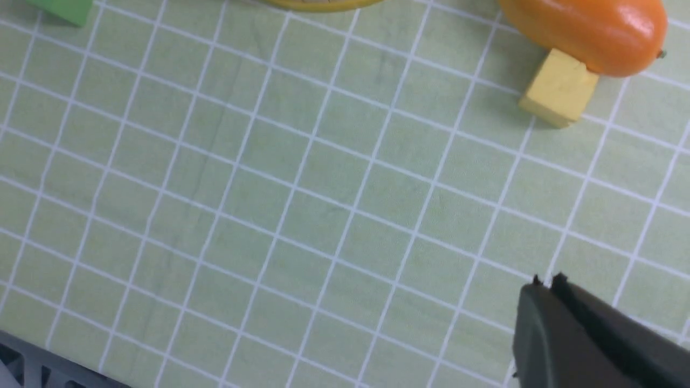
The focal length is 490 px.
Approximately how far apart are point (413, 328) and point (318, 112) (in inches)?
7.05

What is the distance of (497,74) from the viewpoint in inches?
14.04

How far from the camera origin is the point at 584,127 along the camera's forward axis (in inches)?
13.75

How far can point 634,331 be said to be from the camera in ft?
0.295

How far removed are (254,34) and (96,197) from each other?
184mm

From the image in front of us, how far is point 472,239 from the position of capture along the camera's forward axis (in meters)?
0.359

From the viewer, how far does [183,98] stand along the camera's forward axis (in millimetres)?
387

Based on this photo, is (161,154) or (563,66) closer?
(563,66)

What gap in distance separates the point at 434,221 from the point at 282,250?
4.67 inches

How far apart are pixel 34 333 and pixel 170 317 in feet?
0.403

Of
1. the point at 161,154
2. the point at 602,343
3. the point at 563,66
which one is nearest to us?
the point at 602,343

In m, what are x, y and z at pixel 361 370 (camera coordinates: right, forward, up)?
(0.005, 0.372, -0.127)

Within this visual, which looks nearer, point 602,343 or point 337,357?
point 602,343

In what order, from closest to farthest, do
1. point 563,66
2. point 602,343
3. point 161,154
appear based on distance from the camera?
point 602,343 → point 563,66 → point 161,154

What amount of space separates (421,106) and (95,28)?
0.272 meters

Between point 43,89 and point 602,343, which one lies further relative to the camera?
point 43,89

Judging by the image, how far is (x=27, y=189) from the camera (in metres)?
0.407

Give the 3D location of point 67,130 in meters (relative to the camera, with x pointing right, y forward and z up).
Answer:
(-0.236, 0.403, 0.059)

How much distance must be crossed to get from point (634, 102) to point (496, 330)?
188 mm

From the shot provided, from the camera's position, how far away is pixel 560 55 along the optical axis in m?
0.318

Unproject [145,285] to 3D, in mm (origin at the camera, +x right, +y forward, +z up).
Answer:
(-168, 394, -67)

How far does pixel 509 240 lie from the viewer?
1.168ft

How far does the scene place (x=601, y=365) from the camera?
0.272 feet
